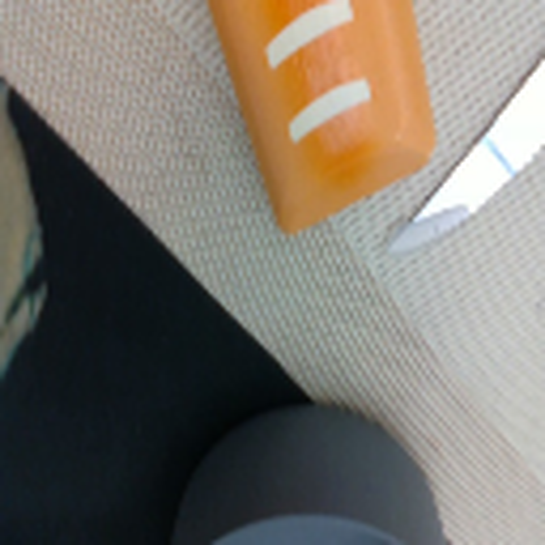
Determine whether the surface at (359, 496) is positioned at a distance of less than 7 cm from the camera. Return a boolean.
false
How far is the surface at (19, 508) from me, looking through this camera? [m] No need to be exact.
0.19 m
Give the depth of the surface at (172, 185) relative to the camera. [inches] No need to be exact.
6 in
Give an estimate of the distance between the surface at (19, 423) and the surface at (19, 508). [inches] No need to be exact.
1 in
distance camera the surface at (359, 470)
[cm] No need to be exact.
16 cm
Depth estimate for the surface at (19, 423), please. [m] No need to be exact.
0.18 m
